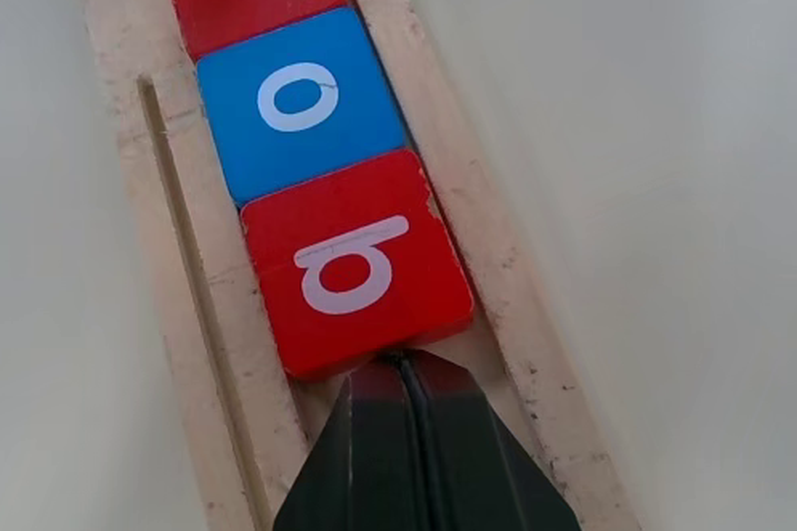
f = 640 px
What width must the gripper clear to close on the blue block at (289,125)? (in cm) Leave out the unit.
3.1
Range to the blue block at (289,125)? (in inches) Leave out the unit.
4.2
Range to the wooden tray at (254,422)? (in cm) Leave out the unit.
10.1
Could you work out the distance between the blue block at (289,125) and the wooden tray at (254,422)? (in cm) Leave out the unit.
5.0
